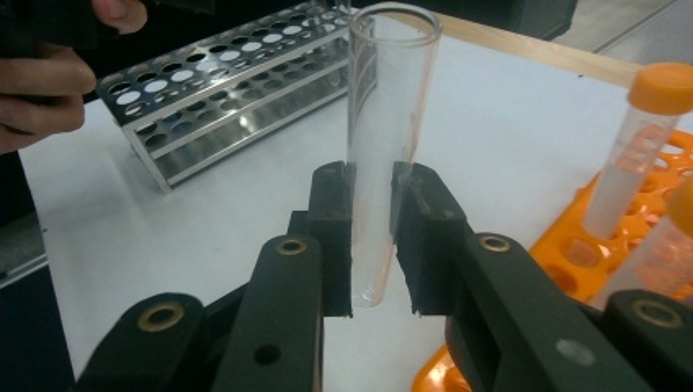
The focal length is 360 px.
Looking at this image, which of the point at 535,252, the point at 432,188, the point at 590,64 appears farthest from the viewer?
the point at 590,64

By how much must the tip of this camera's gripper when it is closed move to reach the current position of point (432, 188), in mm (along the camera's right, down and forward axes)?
(12, -8, -27)

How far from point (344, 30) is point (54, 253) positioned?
1.029 ft

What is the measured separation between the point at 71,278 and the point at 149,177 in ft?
0.351

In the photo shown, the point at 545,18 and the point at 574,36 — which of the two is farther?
the point at 574,36

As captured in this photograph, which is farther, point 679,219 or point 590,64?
point 590,64

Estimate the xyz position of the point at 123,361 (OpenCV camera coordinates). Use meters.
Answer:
(-0.031, 0.023, 0.049)

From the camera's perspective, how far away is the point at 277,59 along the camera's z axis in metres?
0.314

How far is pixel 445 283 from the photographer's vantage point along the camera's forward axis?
0.080m

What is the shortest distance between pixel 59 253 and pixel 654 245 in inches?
14.23

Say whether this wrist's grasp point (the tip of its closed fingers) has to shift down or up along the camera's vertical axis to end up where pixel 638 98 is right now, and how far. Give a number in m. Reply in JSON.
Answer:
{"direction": "up", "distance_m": 0.043}

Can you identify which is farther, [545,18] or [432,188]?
[545,18]

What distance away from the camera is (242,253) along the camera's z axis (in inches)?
10.14

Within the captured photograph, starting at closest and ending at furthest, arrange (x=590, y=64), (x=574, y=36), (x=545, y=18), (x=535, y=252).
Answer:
(x=535, y=252) → (x=590, y=64) → (x=545, y=18) → (x=574, y=36)

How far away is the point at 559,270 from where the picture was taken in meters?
0.169

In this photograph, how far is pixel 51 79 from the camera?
0.203 meters

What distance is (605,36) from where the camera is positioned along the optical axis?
6.188 feet

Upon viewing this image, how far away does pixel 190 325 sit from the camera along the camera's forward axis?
5.6 centimetres

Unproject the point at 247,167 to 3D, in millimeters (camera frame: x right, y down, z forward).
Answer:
(-90, -26, 324)

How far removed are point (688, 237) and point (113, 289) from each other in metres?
0.302

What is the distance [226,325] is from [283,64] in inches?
12.88

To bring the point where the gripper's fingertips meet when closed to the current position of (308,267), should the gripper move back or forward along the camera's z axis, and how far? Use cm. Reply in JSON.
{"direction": "back", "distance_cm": 4.7}

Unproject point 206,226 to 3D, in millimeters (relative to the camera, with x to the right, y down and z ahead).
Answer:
(-110, 24, 280)

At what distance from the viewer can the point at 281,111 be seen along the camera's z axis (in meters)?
0.350

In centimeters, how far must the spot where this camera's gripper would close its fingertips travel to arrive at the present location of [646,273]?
9.1

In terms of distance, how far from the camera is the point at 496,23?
56.68 inches

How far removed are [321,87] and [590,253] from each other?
283mm
